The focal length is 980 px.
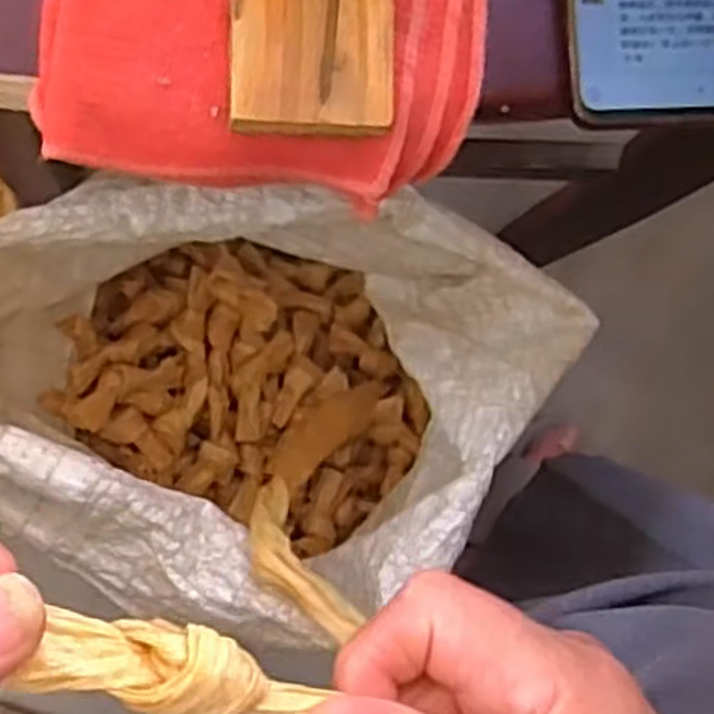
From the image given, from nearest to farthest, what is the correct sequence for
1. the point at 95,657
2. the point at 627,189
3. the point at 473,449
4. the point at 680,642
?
1. the point at 95,657
2. the point at 680,642
3. the point at 473,449
4. the point at 627,189

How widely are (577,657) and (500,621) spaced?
0.020 meters

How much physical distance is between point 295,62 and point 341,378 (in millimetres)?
359

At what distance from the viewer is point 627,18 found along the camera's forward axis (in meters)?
0.403

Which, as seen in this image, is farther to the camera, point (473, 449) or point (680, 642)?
point (473, 449)

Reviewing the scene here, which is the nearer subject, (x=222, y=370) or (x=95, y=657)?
(x=95, y=657)

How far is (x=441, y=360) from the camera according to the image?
0.555m

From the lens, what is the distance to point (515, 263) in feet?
1.746

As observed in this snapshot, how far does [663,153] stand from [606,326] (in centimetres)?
27.0

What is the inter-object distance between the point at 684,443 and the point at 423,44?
22.58 inches

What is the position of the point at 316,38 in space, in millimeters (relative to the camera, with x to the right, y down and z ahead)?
(-16, -116, 364)

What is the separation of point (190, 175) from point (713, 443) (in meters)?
0.629

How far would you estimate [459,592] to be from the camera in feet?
0.804

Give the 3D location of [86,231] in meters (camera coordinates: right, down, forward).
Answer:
(-0.137, -0.063, 0.488)

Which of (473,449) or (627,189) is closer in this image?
(473,449)

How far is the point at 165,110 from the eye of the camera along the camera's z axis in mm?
373

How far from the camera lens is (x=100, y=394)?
62.5 cm

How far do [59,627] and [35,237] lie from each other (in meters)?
0.314

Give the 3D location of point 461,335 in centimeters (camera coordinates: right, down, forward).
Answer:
(6.0, -1.2, 58.6)

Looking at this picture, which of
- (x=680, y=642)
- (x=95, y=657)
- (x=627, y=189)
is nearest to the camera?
(x=95, y=657)

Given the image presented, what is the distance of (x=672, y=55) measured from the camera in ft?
1.331

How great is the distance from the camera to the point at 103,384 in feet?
2.052

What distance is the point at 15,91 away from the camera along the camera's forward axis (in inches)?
14.75
